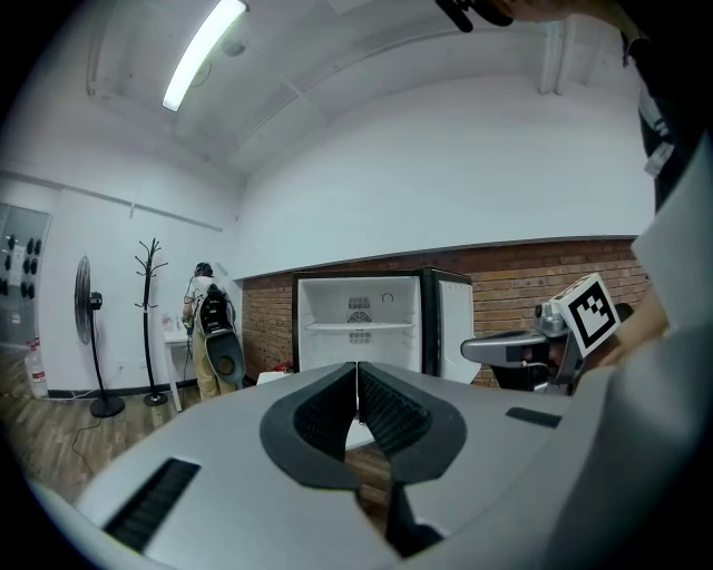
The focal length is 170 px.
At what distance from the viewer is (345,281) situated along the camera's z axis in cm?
50.4

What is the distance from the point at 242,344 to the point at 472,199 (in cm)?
289.3

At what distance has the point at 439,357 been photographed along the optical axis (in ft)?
1.402

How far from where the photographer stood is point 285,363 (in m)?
1.517

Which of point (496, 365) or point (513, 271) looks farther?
point (513, 271)

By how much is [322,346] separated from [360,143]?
5.205ft

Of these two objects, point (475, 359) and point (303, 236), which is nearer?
point (475, 359)

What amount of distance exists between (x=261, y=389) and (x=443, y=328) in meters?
0.489

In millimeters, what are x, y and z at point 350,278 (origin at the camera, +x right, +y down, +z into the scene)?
(-18, -11, 498)

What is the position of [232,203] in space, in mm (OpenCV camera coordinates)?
(-1850, -1188, 2038)

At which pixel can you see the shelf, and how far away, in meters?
(360, 326), 0.516 meters

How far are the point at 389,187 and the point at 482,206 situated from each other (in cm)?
60.9

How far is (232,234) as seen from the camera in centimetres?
206.9

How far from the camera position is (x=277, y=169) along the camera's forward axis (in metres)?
1.762

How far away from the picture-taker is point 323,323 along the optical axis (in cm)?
68.1

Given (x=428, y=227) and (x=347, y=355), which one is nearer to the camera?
(x=347, y=355)

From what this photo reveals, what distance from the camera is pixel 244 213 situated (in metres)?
2.041

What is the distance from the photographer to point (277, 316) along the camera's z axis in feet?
5.403
